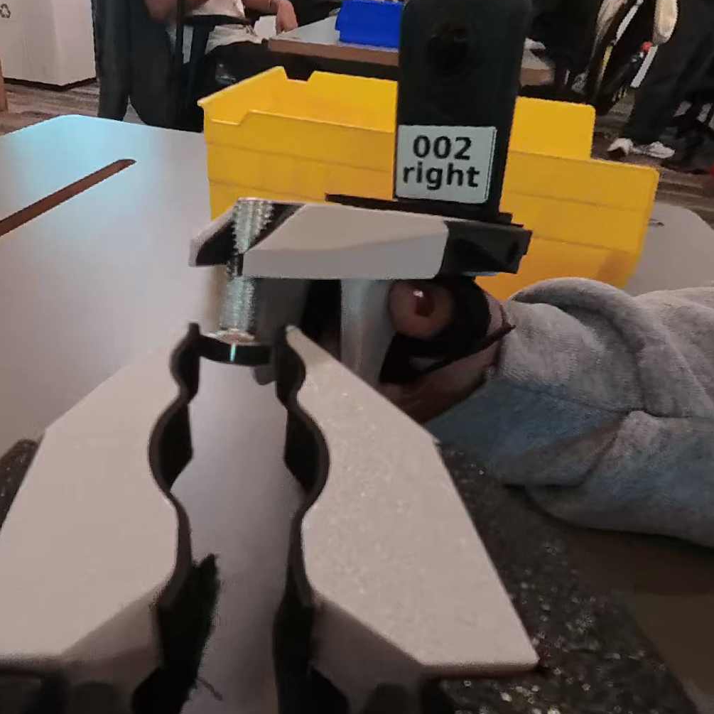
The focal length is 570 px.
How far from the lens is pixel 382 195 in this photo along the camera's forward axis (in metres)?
0.395

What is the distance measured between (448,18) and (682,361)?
156 mm

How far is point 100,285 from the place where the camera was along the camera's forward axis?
357mm

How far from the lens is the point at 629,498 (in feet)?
0.811

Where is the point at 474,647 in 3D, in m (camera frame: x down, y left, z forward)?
(0.033, -0.012, 0.068)

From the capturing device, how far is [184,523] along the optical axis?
0.247 feet

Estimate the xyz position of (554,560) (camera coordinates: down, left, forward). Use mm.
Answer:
(27, -24, 81)

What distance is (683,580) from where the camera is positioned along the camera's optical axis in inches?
9.76

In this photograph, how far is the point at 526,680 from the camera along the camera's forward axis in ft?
0.215

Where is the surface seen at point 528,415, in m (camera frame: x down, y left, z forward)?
(0.024, -0.063, 0.245)

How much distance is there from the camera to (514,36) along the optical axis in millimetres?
225

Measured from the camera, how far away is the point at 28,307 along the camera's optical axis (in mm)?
318

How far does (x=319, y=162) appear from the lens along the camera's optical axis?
1.270ft
